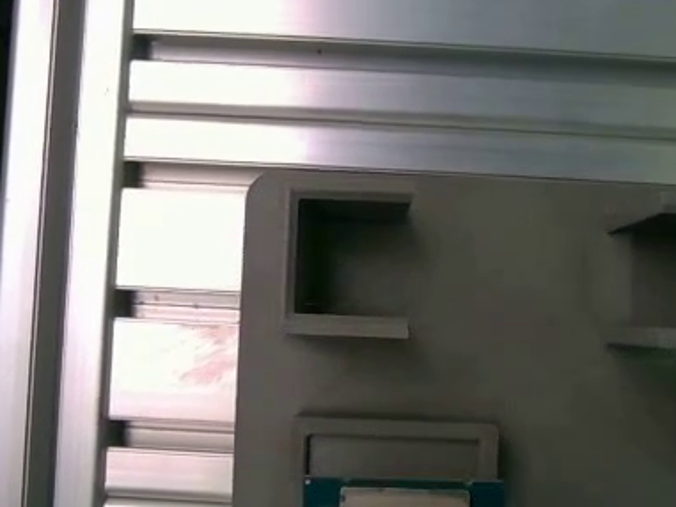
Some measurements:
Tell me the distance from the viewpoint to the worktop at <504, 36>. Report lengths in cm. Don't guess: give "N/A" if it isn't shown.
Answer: 21.9 cm.
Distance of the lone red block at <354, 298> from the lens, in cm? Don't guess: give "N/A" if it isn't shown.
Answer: N/A
